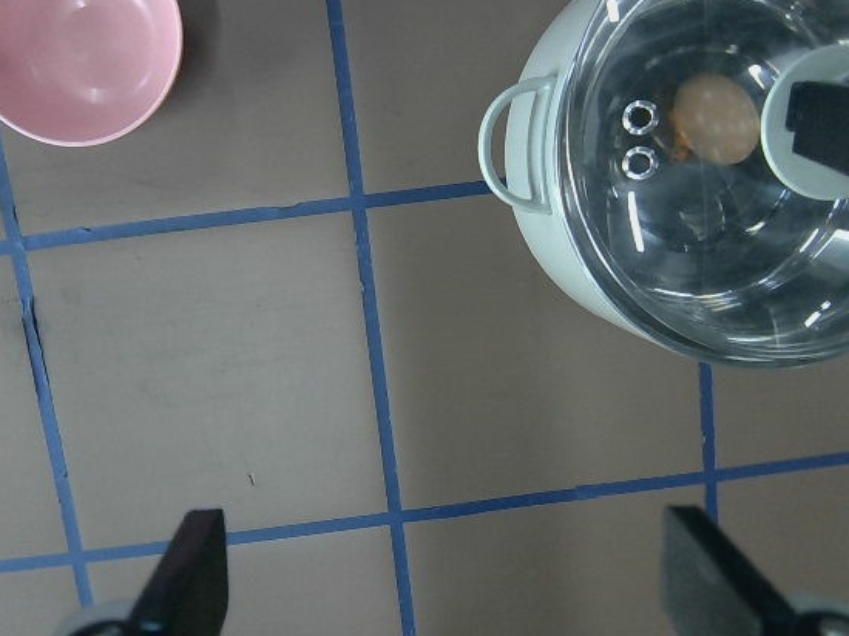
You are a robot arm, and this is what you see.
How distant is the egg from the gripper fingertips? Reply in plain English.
13.7 inches away.
